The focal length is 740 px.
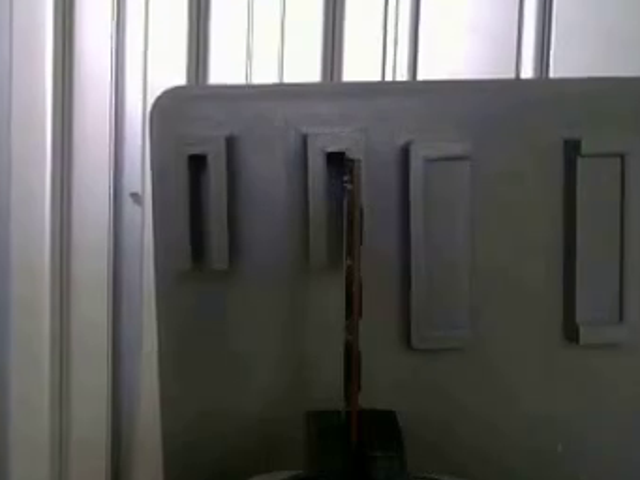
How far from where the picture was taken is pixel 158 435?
0.224 metres

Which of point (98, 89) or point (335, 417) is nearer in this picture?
point (335, 417)

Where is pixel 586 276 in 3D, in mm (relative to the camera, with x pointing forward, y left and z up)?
(214, -75, -10)

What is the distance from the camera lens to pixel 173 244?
21.0 centimetres

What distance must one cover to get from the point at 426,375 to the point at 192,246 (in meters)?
0.078

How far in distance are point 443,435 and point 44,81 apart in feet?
0.518

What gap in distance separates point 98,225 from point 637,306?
6.21 inches

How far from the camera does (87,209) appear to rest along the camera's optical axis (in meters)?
0.218

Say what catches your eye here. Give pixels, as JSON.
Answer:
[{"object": "ram", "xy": [350, 295]}]

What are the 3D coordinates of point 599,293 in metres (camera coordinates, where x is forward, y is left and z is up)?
(0.214, -0.079, -0.015)

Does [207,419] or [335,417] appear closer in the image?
[335,417]

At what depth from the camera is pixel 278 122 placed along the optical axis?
0.208 metres

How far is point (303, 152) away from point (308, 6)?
4.4 centimetres

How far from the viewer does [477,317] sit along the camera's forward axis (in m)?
0.220

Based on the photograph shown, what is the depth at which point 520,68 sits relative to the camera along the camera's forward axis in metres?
0.220

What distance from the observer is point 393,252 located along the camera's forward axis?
21.4cm

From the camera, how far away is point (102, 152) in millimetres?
217
